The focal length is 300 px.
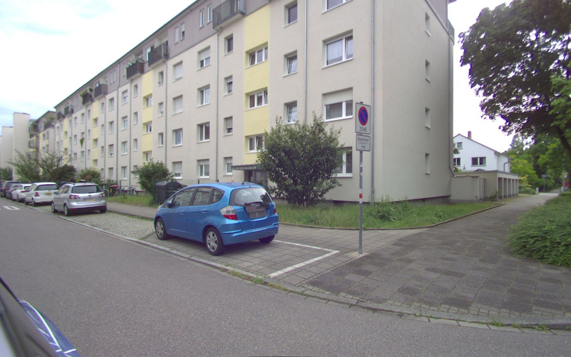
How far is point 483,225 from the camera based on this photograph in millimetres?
10062

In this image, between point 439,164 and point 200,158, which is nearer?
point 439,164

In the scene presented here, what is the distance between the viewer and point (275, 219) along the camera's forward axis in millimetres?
6652

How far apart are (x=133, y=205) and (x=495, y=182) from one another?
2790 centimetres

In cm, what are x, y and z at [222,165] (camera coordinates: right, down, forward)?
(-413, -80, 2086)

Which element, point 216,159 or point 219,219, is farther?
point 216,159

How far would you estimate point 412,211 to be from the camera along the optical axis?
10788 mm

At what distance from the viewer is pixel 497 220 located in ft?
38.1

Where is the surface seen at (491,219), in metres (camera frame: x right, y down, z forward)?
(8.35, 1.63, 11.76)

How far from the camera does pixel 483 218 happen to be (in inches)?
477

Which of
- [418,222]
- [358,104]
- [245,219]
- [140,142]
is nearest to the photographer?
[358,104]

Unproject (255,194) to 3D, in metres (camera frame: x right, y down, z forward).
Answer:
(-0.65, 0.41, 7.41)

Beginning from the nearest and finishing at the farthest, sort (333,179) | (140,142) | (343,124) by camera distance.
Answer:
1. (333,179)
2. (343,124)
3. (140,142)

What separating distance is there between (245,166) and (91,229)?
8.84 meters

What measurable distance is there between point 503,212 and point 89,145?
154ft

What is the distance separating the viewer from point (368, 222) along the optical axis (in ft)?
30.7

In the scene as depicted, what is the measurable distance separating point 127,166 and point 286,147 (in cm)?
2665

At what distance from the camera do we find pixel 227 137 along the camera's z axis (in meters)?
20.5

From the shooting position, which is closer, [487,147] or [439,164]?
[439,164]

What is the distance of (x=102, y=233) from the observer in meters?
9.64

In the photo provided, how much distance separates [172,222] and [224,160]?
13.7 m

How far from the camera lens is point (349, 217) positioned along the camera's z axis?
9688mm

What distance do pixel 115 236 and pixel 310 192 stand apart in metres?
7.09
